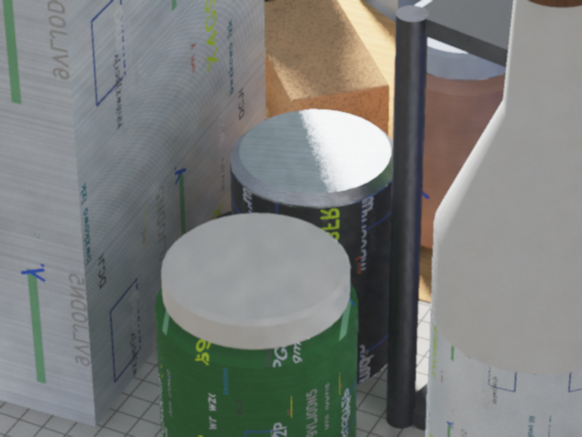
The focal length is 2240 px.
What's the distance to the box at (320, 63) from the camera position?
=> 1178 millimetres.
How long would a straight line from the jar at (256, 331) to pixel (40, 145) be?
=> 123 millimetres.
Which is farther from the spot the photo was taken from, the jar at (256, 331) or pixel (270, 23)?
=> Pixel (270, 23).
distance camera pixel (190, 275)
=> 895 millimetres.
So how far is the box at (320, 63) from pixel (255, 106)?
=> 101 millimetres.
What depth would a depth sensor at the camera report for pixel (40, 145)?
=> 914 millimetres.
